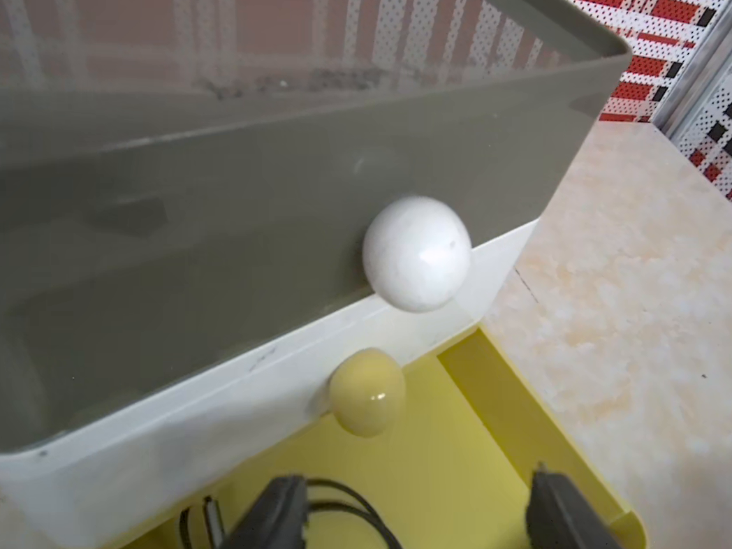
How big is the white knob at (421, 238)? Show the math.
True size ~ 2.7 cm
Edge pixels: (398, 307), (434, 200)
Size in the image = sqrt((434 - 398)**2 + (307 - 200)**2) = 113 px
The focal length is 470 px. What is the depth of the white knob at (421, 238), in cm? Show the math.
Distance = focal length * true size / size in the image = 470 * 2.7 / 113 = 11.2 cm
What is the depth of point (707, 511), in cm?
29.8
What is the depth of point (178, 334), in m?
0.11
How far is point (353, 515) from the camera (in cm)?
23.7
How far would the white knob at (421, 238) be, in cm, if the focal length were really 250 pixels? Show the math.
Distance = focal length * true size / size in the image = 250 * 2.7 / 113 = 6.0 cm
